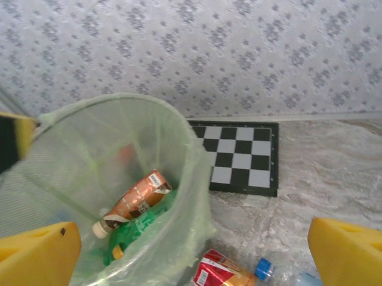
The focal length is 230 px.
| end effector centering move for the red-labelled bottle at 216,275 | right: 3.9 cm, down: 28.2 cm |
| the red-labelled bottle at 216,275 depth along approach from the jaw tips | 17.8 cm |
